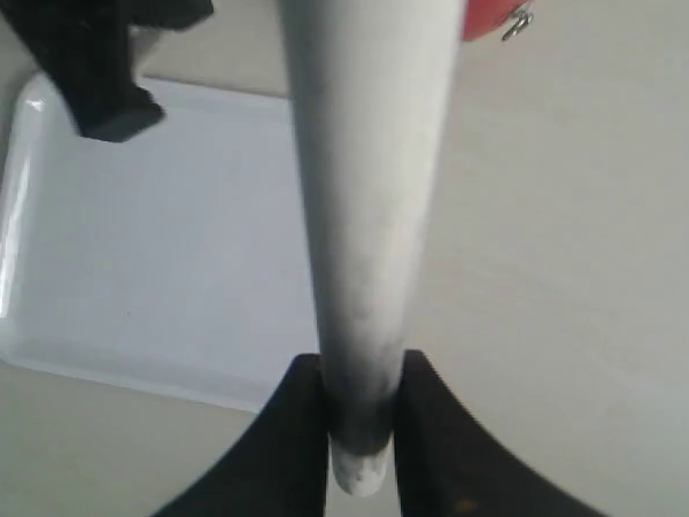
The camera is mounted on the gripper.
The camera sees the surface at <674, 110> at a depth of 13.4 inches.
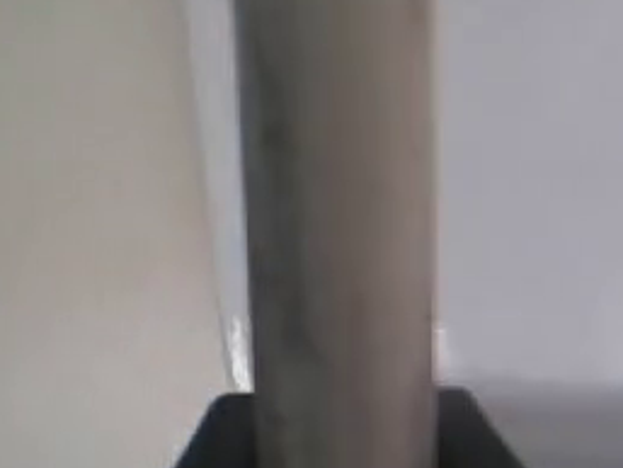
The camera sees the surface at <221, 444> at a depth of 4.1 inches.
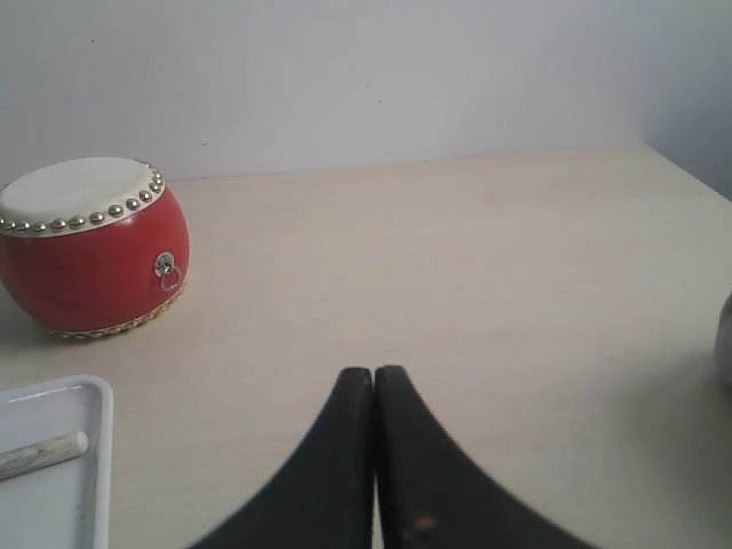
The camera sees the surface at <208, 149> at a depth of 26.4 inches.
